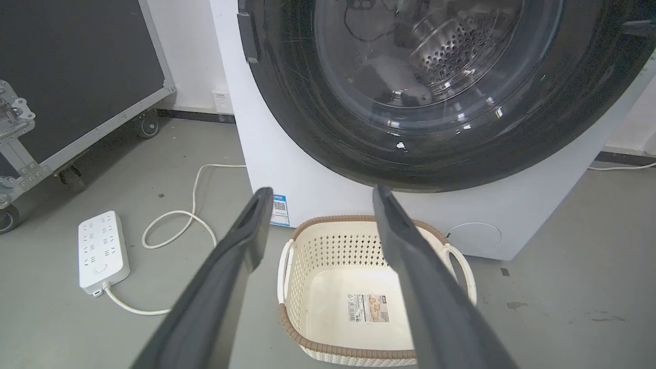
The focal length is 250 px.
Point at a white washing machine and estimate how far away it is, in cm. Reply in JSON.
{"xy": [266, 154], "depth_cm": 50.8}
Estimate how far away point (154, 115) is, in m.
1.074
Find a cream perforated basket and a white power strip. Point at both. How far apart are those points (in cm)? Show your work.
Cream perforated basket: at (307, 226), depth ~ 49.7 cm
White power strip: at (100, 251), depth ~ 60.5 cm
Difference in the image plane ~ 53.9 cm
Depth difference = 60.5 - 49.7 = 10.8 cm
Total distance = sqrt(difference in the image plane**2 + depth difference**2) = sqrt(53.9**2 + 10.8**2) = 55.0 cm
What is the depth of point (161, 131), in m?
1.134
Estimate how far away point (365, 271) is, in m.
0.579
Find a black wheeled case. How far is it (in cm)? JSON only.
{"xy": [77, 77], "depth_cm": 70.7}
